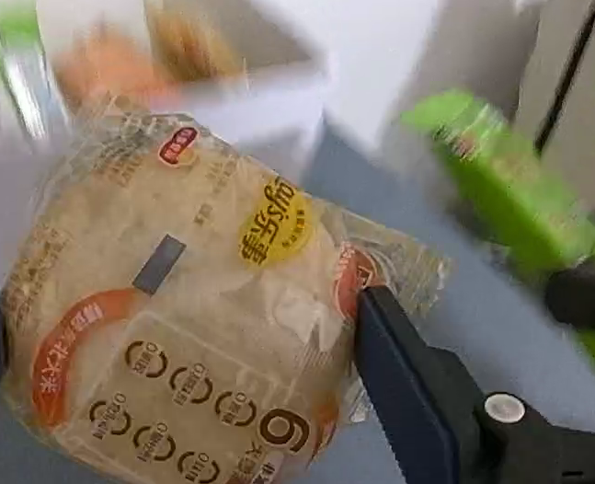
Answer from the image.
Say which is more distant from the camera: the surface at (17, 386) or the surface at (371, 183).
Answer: the surface at (371, 183)
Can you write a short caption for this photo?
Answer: A robot gripper holds a clear-wrapped snack pack above a blurry grey surface.
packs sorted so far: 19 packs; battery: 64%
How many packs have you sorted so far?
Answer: I have sorted 19 packs so far.
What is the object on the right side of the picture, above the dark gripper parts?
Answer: It is a bright green package, blurred in the picture.
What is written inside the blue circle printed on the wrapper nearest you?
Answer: The printed circle is yellow, not blue.
